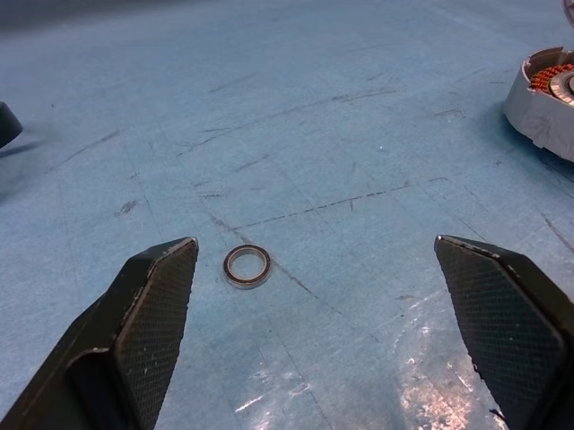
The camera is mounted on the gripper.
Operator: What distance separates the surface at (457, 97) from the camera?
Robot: That's 24.0 cm.
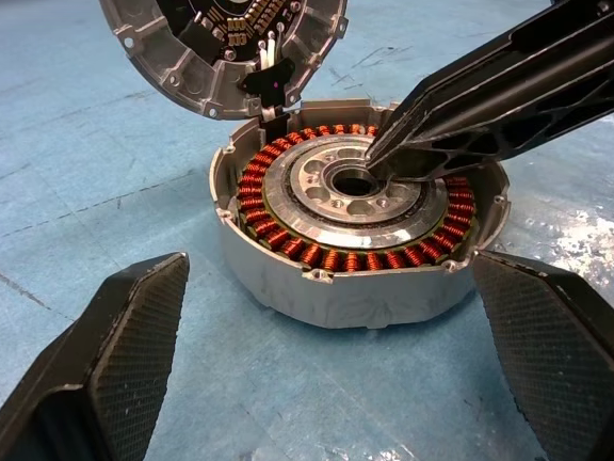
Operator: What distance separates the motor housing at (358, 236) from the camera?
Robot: That's 12.3 cm.
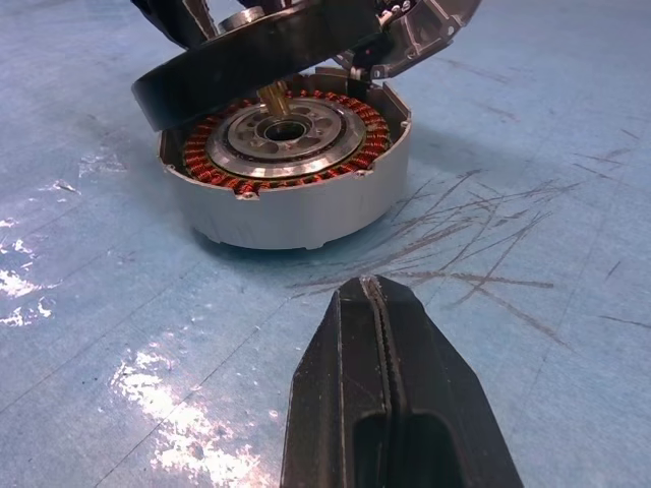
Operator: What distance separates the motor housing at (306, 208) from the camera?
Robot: That's 12.4 cm.
